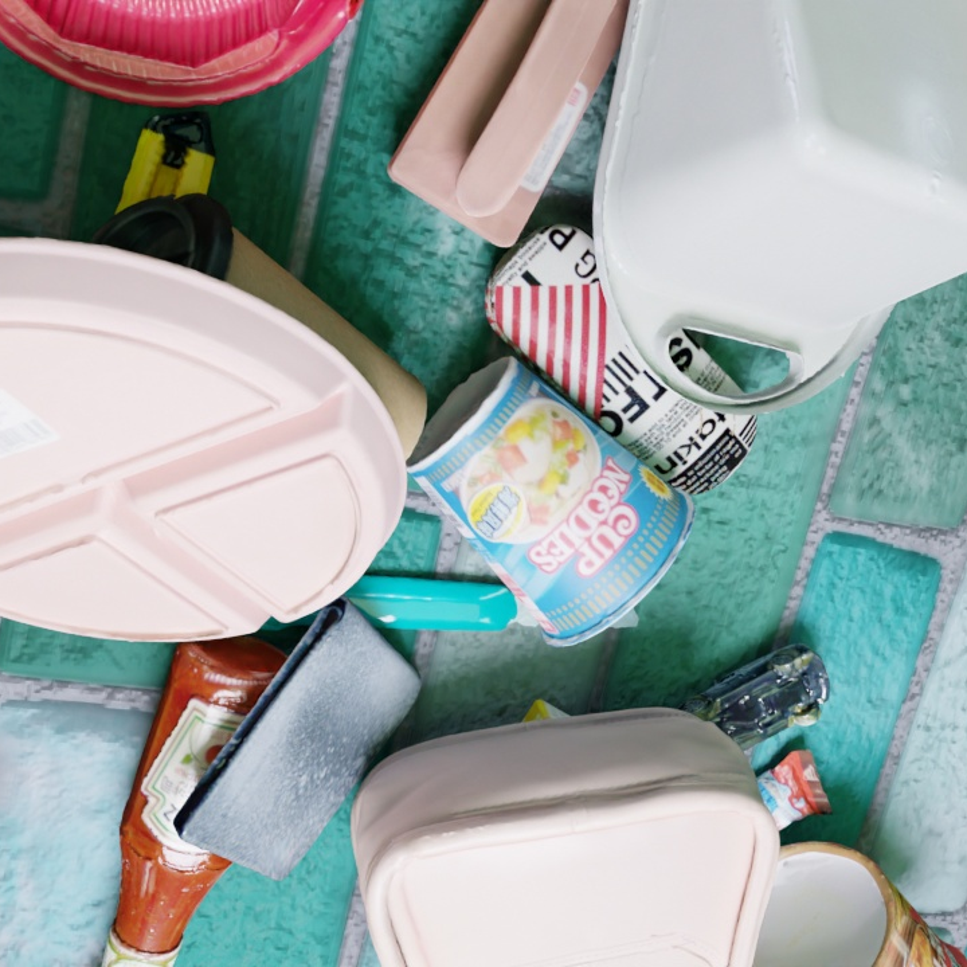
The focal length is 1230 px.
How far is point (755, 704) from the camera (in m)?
0.65
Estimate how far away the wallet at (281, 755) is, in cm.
56.0
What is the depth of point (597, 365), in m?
0.56
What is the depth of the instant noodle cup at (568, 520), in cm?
56.9
